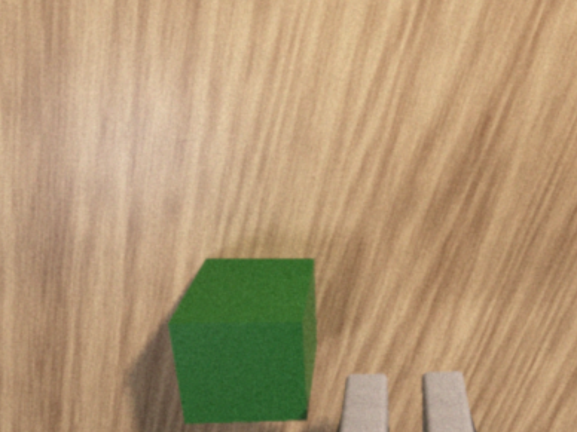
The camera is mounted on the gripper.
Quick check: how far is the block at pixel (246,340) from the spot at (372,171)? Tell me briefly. They're about 5.2 cm apart.
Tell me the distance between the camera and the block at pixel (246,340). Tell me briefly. Around 12.5 cm.
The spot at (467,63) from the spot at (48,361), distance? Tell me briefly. Around 14.9 cm.
